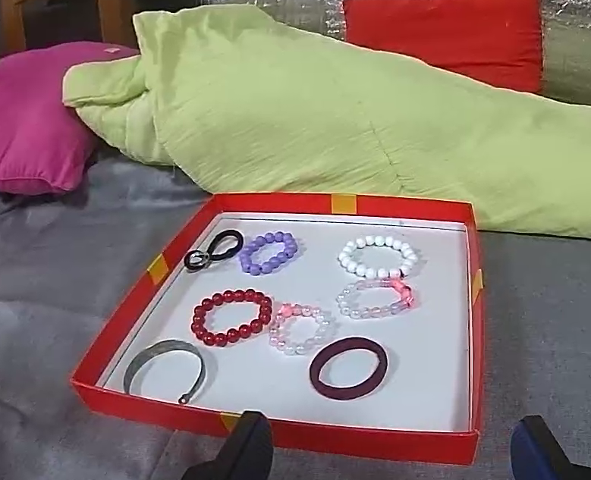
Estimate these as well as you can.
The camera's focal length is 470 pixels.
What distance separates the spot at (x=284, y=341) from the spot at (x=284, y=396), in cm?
4.8 cm
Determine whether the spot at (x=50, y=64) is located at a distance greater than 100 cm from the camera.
no
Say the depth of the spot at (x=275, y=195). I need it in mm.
477 mm
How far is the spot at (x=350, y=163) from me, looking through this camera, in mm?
474 mm
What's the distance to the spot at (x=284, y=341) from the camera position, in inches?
12.7 in
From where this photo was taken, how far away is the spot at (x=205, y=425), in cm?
25.9 cm
